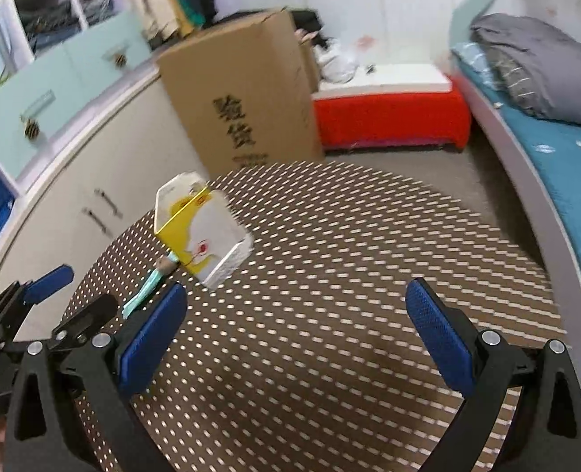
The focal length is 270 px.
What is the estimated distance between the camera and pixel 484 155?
114.3cm

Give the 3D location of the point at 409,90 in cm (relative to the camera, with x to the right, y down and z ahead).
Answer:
(55.1, -65.5, 104.0)

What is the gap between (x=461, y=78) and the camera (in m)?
1.019

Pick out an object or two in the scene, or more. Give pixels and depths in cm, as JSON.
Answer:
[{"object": "table", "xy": [340, 353], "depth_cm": 18.9}]

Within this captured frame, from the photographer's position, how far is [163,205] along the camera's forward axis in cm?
20.0

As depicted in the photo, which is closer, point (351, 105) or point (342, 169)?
point (342, 169)

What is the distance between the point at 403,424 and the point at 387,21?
1.547 metres

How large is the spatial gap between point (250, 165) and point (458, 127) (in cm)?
101.5

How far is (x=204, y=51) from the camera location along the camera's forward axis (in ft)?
2.263

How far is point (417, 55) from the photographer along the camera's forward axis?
44.18 inches

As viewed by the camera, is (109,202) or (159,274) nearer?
(159,274)

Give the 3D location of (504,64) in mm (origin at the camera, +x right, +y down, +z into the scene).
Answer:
(835, -631, 645)

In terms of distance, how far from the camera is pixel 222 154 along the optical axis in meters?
1.048

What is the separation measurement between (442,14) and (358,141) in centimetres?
87.2

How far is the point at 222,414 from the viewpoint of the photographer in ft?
0.577

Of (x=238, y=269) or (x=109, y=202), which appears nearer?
(x=238, y=269)

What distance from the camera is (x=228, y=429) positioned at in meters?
0.167

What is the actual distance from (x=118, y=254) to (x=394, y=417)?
14.05 inches
